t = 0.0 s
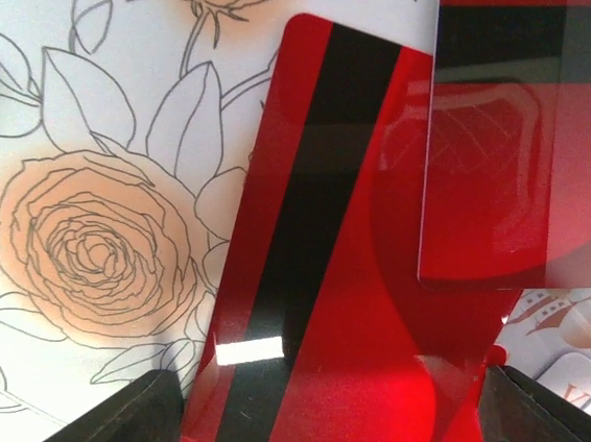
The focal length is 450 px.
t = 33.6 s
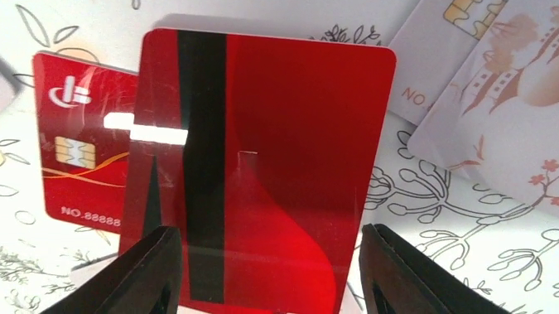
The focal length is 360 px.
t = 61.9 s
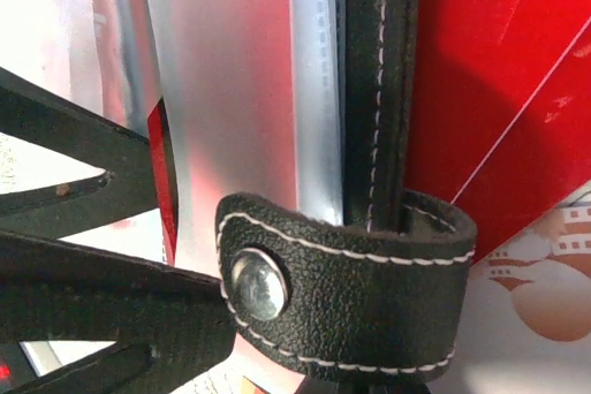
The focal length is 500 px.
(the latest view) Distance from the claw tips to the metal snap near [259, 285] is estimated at 0.042m.
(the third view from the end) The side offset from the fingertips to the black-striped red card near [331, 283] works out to 0.001m to the left.
